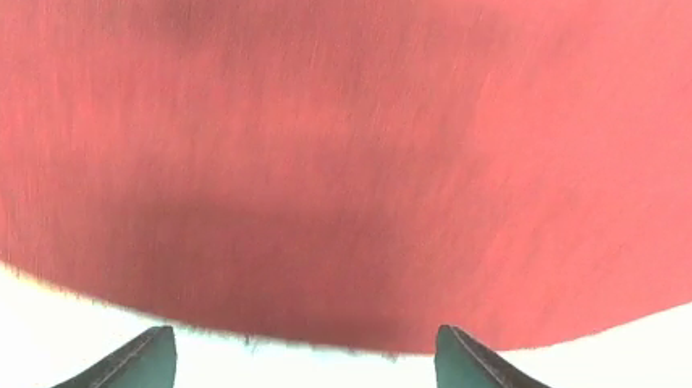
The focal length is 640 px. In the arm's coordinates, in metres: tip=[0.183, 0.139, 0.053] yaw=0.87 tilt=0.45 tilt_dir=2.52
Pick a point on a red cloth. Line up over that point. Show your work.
Red cloth: at (364, 107)
Going straight down, the gripper lands at: (310, 265)
Gap right in the image ≈ 0.015 m
Gap up in the image ≈ 0.046 m
Image right, in the arm's axes = (cos(yaw), sin(yaw)) = (cos(0.87), sin(0.87)) = (0.645, 0.764)
Image up, in the arm's axes = (-sin(yaw), cos(yaw)) = (-0.764, 0.645)
Move = gap right × image right + gap up × image up = 0.015 × (0.645, 0.764) + 0.046 × (-0.764, 0.645) = (-0.025, 0.041) m
New position = tip + move = (0.183, 0.139) + (-0.025, 0.041) = (0.158, 0.180) m
Length of the move = √((-0.025)² + 0.041²) = 0.048 m
Already lined up (within 0.02 m)? 0.048 ≥ 0.02, so no
